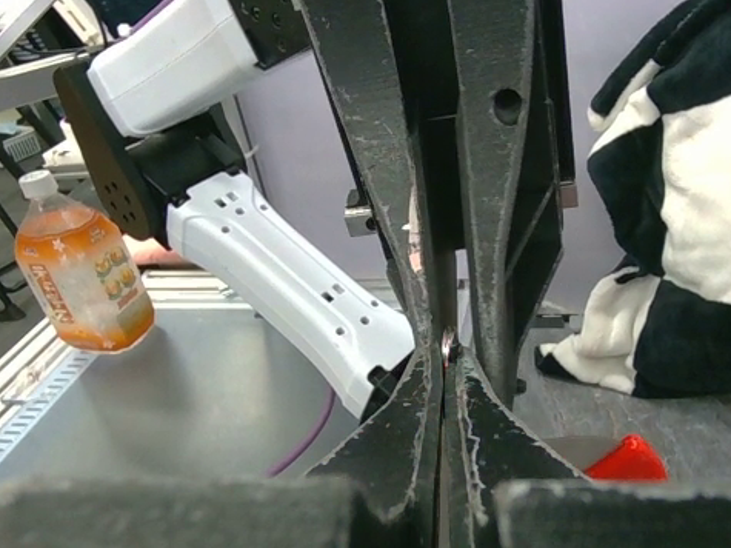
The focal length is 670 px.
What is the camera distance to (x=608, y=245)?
68.4 cm

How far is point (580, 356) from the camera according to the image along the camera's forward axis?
58.3 centimetres

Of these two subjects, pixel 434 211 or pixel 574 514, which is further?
pixel 434 211

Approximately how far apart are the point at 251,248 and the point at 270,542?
44.1cm

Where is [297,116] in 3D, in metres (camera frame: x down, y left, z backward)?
(-0.167, 0.069, -0.723)

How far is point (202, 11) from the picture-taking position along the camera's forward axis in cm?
34.7

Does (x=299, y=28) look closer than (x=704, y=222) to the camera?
Yes

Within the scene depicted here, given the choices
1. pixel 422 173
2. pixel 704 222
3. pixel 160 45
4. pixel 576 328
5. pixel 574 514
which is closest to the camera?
pixel 574 514

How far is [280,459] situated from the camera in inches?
23.16

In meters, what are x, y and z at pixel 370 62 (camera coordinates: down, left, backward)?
(-0.054, -0.002, -0.170)

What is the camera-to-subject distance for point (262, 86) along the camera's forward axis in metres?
0.72

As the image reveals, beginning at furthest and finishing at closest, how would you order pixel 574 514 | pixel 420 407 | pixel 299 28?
1. pixel 299 28
2. pixel 420 407
3. pixel 574 514

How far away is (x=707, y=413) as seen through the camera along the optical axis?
526 mm

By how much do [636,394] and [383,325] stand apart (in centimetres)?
25.8

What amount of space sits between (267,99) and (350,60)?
573 millimetres

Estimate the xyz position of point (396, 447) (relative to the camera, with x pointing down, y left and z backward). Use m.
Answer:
(0.023, -0.004, -0.088)

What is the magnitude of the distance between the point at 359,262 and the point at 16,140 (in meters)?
2.36

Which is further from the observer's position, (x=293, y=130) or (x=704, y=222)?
(x=293, y=130)

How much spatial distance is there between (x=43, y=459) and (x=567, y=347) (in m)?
0.49

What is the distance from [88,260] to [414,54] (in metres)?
0.61

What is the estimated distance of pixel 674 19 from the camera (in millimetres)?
491

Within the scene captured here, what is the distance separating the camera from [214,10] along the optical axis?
1.116 feet

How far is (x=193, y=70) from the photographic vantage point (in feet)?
1.25
